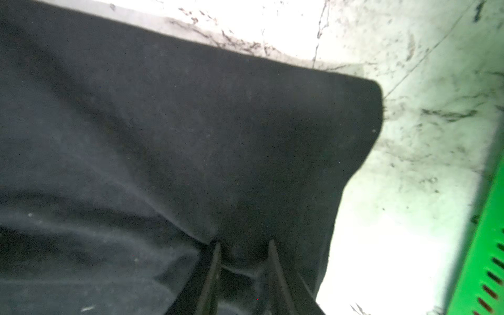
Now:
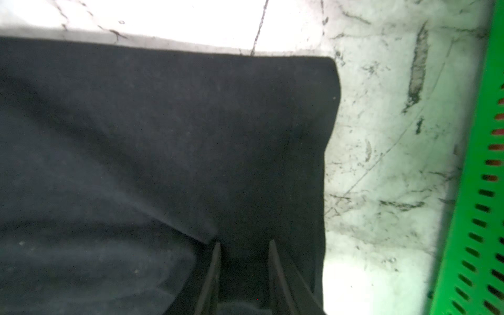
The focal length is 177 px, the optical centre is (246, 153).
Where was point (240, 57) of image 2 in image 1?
moved
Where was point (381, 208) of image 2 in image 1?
[424, 118]
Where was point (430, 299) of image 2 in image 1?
[475, 226]
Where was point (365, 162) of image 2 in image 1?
[408, 59]
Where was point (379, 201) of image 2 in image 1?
[423, 110]
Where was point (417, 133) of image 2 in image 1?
[479, 18]
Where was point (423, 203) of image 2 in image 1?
[477, 112]
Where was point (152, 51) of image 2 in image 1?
moved
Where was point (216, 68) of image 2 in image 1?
moved
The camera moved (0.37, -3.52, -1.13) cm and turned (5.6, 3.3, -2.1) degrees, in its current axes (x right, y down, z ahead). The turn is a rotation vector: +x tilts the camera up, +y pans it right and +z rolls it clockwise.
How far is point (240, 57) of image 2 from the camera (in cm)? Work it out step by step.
Match in image 1: it moved, so can't triangulate
Estimated depth ≈ 8.8 cm
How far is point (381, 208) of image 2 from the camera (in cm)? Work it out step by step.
Match in image 1: (424, 118)
Lens distortion: small
With the camera's turn undone = (424, 118) rotated by (-5.6, -3.3, 2.1) degrees = (403, 143)
Disparity in y = 143 - 208 = -65 px
Pixels from centre = 143 - 153 = -10 px
Depth = (focal length * move down - pixels from centre * move ahead) / disparity = (177 * (-3.52) - (-10) * (-1.13)) / (-65) = (-623.04 - 11.3) / (-65) = -634.34 / (-65) = 9.8 cm
